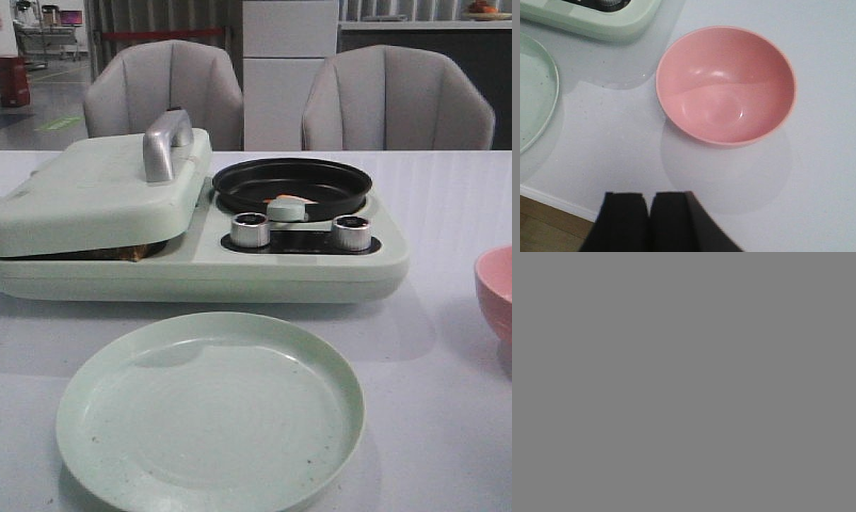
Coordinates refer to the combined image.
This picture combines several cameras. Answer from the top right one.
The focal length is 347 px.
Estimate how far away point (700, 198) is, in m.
0.354
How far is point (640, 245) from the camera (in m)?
0.087
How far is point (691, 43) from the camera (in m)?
0.381
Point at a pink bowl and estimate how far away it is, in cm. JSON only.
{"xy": [726, 83], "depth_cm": 39.0}
